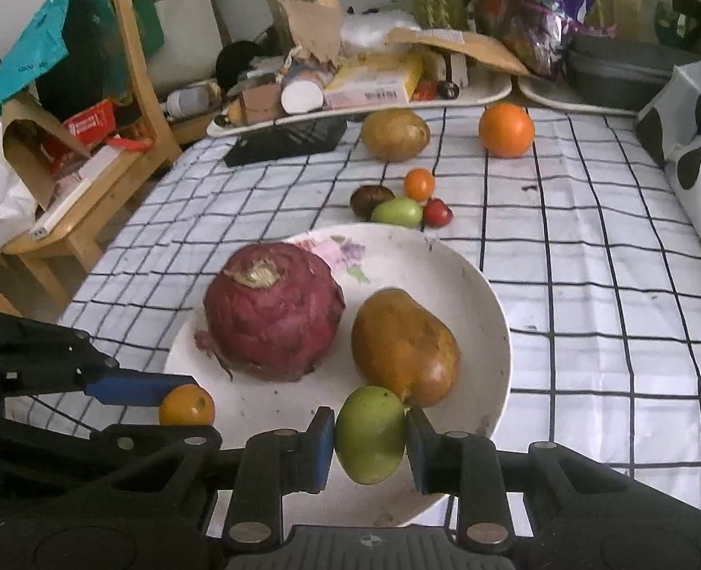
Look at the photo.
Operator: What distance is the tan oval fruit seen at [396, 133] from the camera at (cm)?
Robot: About 34 cm.
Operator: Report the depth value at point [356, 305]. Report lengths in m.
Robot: Its depth is about 0.26 m.
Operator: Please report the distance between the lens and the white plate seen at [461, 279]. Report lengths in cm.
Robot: That's 23 cm.
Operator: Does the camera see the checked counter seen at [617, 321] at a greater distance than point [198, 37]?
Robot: No.
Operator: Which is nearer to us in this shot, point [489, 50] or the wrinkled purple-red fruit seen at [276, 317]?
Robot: Closer: the wrinkled purple-red fruit seen at [276, 317]
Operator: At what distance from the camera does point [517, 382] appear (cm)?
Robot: It's 20 cm away.
